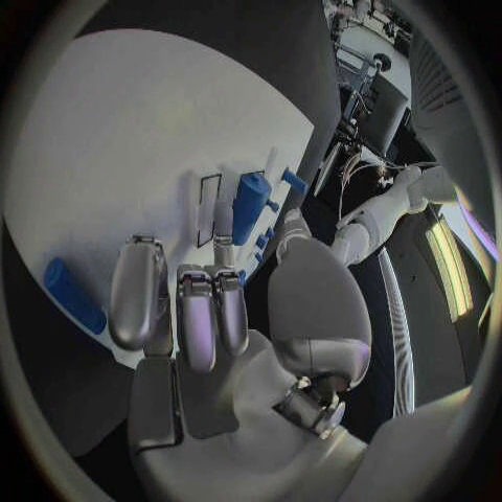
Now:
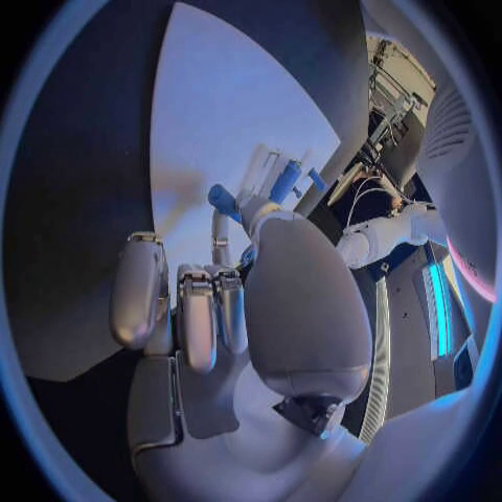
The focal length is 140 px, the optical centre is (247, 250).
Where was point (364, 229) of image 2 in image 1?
[359, 217]
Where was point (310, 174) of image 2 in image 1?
[284, 177]
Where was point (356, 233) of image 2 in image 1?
[351, 225]
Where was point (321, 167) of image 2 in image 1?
[297, 165]
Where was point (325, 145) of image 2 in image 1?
[296, 137]
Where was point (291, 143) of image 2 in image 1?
[242, 150]
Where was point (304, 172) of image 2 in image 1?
[275, 178]
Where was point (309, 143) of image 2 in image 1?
[271, 141]
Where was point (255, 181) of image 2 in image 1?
[197, 226]
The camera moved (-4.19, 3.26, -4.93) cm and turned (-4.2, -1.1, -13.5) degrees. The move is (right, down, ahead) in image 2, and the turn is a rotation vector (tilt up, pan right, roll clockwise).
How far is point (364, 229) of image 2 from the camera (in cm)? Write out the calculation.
Match in image 1: (359, 217)
Lens distortion: too large to triangulate
Estimated depth: about 34.9 cm
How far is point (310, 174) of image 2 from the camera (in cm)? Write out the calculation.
Match in image 1: (284, 177)
Lens distortion: too large to triangulate
Estimated depth: about 25.3 cm
